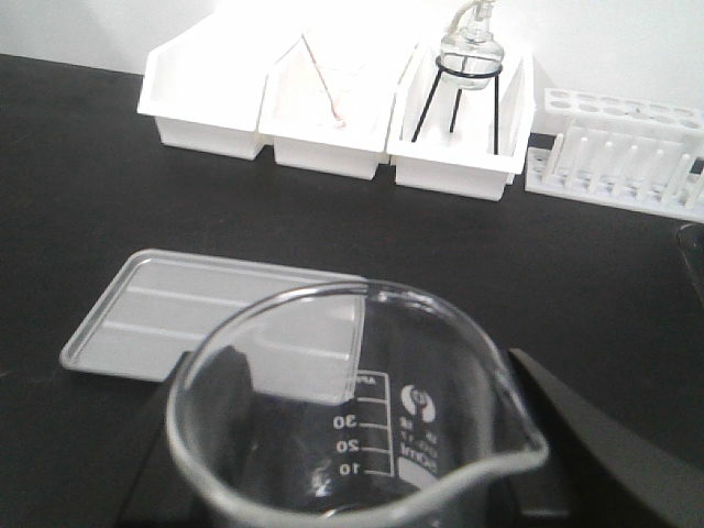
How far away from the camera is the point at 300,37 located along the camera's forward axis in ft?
2.433

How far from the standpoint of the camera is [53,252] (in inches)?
21.26

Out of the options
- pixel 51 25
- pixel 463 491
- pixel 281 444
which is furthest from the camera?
pixel 51 25

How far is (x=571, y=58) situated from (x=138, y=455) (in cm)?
79.5

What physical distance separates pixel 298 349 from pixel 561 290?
0.470 m

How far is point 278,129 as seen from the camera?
65.0 centimetres

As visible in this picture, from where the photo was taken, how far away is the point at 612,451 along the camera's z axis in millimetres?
78

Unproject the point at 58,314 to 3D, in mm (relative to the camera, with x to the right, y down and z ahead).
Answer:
(-255, 60, 474)

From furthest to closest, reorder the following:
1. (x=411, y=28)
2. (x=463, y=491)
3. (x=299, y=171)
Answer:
(x=411, y=28) > (x=299, y=171) > (x=463, y=491)

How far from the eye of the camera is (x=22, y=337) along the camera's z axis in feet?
1.484

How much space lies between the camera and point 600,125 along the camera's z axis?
64.7 cm

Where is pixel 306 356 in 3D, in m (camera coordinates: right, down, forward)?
(-0.010, 0.025, 0.120)

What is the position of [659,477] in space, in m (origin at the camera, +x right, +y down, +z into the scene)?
(0.039, 0.030, 0.070)

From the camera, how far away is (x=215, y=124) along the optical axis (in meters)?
0.659

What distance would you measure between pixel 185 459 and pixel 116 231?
540 millimetres

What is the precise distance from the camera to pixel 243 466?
107 mm

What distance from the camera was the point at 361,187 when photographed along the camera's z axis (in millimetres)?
666

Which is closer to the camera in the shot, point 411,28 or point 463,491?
point 463,491

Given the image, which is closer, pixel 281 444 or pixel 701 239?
pixel 281 444

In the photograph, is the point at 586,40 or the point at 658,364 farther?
the point at 586,40

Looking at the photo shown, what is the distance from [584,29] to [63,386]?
724 mm

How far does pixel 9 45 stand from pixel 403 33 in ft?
2.251

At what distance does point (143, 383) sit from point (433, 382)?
362 mm
